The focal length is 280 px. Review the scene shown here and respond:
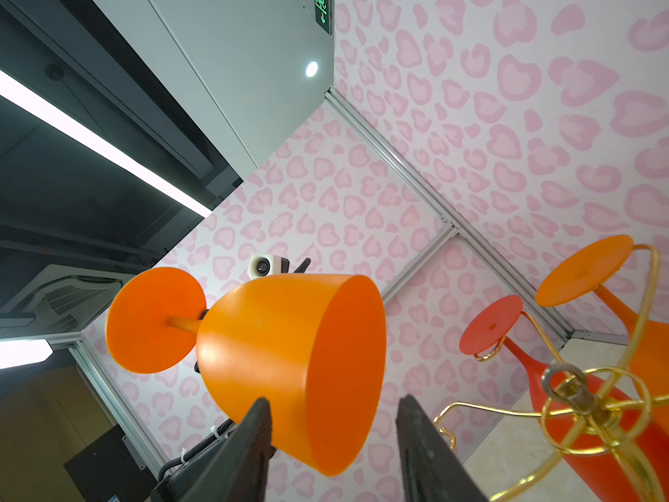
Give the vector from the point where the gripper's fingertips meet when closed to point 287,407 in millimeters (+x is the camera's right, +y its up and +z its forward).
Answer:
(-16, -7, 17)

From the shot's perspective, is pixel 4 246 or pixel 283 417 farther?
pixel 4 246

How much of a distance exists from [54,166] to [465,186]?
2.965 m

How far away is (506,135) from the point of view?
1.737 feet

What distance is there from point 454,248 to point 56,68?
8.746 feet

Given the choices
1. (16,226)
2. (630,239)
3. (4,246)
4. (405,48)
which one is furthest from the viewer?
(16,226)

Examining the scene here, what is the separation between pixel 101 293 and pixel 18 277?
24.66 inches

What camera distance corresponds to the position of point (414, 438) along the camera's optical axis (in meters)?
0.075

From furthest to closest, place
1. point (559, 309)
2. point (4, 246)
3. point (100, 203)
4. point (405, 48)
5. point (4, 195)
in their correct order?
point (100, 203) > point (4, 195) > point (4, 246) > point (559, 309) > point (405, 48)

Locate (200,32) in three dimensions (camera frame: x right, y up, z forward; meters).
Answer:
(-0.763, 1.162, 1.591)

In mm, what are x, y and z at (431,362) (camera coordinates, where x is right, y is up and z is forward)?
(273, -294, 793)

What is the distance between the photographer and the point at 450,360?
79.1 centimetres

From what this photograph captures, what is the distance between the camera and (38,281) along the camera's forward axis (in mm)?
2018

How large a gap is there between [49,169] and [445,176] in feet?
9.614

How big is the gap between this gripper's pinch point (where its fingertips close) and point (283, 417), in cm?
2.8

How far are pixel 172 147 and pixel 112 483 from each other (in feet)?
8.256

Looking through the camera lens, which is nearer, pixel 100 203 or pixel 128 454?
pixel 128 454

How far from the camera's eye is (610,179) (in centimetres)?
43.6

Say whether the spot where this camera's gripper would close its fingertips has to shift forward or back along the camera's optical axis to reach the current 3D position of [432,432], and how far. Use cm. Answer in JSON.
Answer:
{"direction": "back", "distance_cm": 1.9}

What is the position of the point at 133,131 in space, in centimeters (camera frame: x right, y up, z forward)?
(-169.5, 94.5, 235.4)

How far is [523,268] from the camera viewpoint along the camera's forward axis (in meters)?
0.756

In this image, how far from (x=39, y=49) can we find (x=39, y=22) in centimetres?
36.7

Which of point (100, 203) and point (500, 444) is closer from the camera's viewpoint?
point (500, 444)

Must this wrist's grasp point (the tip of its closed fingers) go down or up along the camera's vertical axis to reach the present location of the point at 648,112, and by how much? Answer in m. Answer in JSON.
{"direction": "up", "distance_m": 0.210}

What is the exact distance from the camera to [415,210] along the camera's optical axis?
0.856m

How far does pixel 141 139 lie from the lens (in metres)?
2.455

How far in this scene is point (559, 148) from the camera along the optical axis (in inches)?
18.37
